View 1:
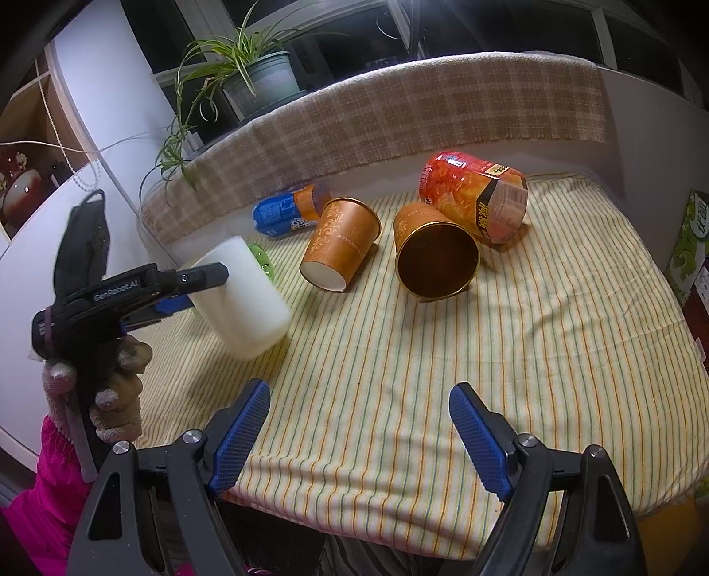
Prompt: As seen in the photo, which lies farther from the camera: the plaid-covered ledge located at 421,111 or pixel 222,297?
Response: plaid-covered ledge located at 421,111

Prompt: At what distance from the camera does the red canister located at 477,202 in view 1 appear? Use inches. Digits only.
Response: 8.0

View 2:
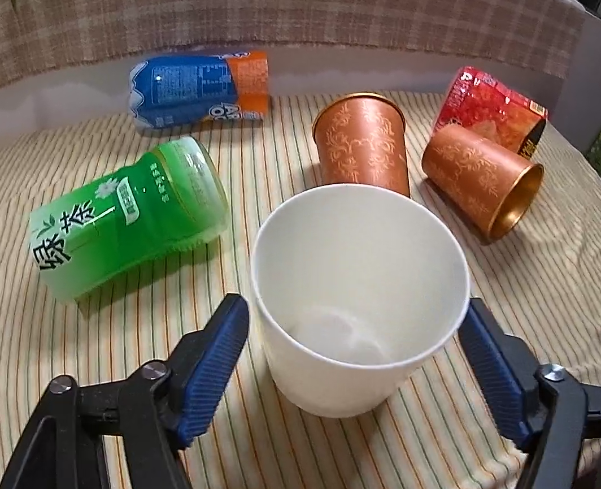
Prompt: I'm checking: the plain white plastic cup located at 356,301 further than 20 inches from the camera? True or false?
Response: false

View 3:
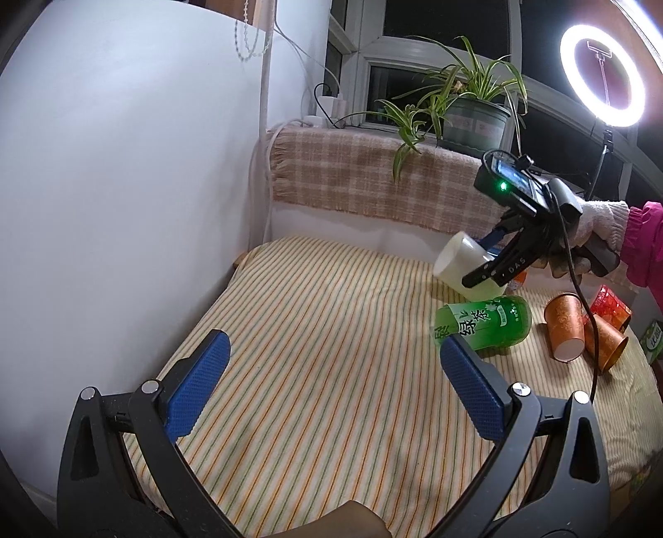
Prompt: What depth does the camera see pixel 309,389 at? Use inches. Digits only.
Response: 8.6

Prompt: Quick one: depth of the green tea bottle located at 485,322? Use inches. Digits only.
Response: 9.0

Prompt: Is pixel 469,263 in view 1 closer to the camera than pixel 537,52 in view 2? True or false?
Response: true

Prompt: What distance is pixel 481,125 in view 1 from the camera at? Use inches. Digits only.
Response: 10.5

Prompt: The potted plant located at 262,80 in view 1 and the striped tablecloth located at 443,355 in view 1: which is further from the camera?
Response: potted plant

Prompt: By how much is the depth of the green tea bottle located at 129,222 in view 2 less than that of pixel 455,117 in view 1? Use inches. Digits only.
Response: 3.9

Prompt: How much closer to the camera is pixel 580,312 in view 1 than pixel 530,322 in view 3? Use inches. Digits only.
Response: 2.9

